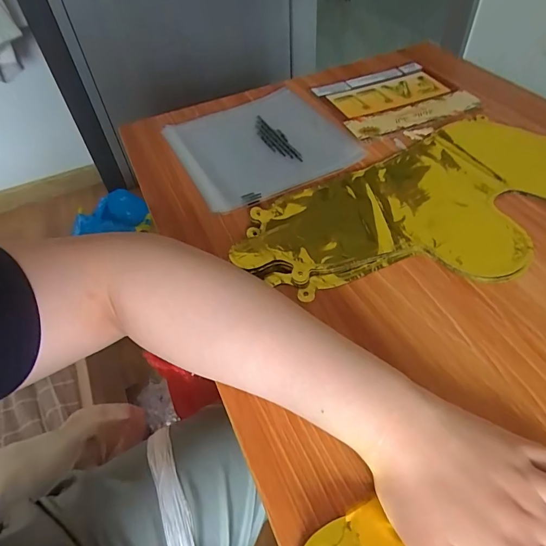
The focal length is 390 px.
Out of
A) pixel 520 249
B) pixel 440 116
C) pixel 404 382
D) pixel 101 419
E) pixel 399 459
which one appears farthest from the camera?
pixel 101 419

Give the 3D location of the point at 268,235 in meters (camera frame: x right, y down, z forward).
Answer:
(-0.005, -0.038, 0.396)

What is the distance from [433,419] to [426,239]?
7.89 inches

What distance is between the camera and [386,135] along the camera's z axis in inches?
19.56

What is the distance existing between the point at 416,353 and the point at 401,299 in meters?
0.048

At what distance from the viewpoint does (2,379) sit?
263 millimetres

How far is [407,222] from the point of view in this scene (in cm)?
39.4

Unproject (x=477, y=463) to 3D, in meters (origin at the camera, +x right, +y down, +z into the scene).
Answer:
(0.116, 0.108, 0.221)

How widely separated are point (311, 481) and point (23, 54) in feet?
5.422

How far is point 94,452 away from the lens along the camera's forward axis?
0.560 meters

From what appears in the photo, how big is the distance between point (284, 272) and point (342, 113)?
29.2 centimetres

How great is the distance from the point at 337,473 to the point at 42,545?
334mm

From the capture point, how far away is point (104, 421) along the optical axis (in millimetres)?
591

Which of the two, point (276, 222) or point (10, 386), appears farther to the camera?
point (276, 222)

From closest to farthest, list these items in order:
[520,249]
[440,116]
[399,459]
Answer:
1. [399,459]
2. [520,249]
3. [440,116]

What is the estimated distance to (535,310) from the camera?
0.323m

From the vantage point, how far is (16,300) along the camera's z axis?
25.5 cm

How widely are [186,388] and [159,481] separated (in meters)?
0.154

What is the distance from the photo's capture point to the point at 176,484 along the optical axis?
445mm

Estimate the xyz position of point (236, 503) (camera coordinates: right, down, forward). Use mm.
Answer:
(-42, 267, 450)

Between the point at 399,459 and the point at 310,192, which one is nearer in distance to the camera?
the point at 399,459

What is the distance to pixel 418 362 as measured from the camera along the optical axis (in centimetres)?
30.3
